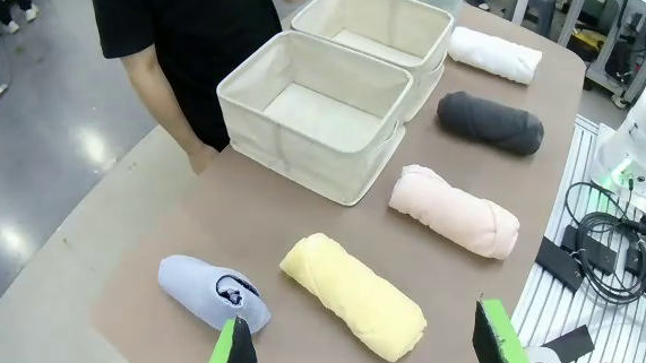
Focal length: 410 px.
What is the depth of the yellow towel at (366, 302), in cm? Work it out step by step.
Physical size ≈ 21.8 cm
Endpoints: (299, 242), (414, 345)
Apparent size = sqrt((414 - 299)^2 + (345 - 242)^2) = 154 px
Depth = focal length * physical size / apparent size = 410 * 21.8 / 154 = 58.0 cm
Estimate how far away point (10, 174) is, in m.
1.892
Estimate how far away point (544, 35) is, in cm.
213.8
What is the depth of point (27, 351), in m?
1.372
